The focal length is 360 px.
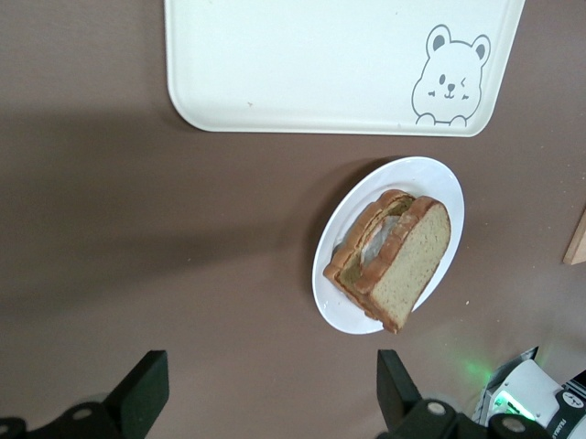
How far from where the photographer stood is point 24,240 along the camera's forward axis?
0.250m

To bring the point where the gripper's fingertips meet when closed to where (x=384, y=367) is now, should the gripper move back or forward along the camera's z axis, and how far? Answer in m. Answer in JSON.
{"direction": "back", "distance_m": 0.030}

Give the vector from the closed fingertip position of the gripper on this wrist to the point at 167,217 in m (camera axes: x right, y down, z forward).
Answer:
(-0.097, -0.068, 0.130)

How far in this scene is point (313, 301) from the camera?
41.6cm

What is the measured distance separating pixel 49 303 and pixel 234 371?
0.202 metres

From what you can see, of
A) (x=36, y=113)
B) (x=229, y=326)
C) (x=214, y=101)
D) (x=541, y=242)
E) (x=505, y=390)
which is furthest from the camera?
(x=505, y=390)

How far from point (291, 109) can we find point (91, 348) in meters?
0.271

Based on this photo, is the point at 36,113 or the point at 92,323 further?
the point at 92,323

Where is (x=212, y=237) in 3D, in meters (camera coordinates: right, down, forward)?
(-0.075, 0.012, 0.321)

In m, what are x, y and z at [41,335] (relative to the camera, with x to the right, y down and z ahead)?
(-0.203, 0.089, 0.280)

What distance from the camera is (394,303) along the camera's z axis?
0.375 meters

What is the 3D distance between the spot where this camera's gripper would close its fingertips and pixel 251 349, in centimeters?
24.7

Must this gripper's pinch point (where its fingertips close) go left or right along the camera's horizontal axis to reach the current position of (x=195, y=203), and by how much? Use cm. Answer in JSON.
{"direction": "left", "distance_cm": 7.5}

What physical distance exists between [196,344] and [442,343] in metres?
0.440

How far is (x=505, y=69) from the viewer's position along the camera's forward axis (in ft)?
1.399

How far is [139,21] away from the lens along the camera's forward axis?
23.6 centimetres

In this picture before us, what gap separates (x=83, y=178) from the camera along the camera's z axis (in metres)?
0.254

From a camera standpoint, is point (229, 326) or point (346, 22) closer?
point (346, 22)

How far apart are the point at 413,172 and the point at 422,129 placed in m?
0.053

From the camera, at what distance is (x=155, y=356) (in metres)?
0.142

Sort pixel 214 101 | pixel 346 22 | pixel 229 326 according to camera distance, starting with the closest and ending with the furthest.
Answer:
pixel 214 101
pixel 346 22
pixel 229 326

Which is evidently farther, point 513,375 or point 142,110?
point 513,375

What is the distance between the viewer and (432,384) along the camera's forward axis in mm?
647

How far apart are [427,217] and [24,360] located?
1.246ft

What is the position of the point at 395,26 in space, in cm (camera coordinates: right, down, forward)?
(9.3, -18.4, 33.0)

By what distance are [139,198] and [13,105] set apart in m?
0.096

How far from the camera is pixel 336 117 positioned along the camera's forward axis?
0.336 m
